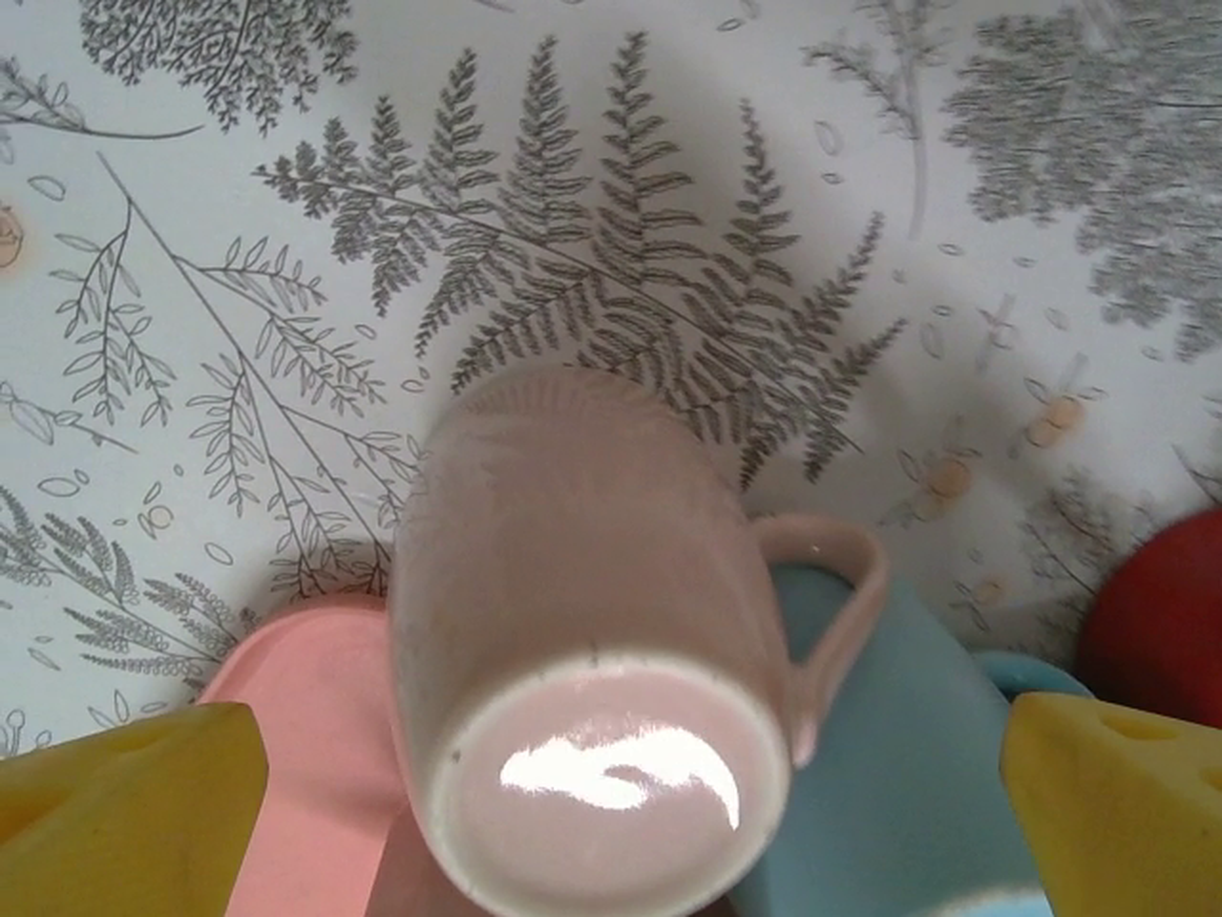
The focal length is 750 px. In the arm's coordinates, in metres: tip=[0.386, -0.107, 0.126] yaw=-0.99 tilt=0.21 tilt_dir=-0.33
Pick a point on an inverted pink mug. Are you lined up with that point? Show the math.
Inverted pink mug: pixel (592, 631)
Where the gripper would land: (624, 703)
Gap right in the picture ≈ -0.003 m
Gap up in the picture ≈ 0.009 m
Picture right, in the arm's axes = (cos(yaw), sin(yaw)) = (cos(-0.99), sin(-0.99)) = (0.549, -0.836)
Picture up, in the arm's axes = (-sin(yaw), cos(yaw)) = (0.836, 0.549)
Move = gap right · picture right + gap up · picture up = -0.003 · (0.549, -0.836) + 0.009 · (0.836, 0.549) = (0.006, 0.007) m
New position = tip + move = (0.386, -0.107) + (0.006, 0.007) = (0.392, -0.100) m
Distance to move = √(0.006² + 0.007²) = 0.009 m
Lined up (within 0.02 m)? 0.009 < 0.02, so yes
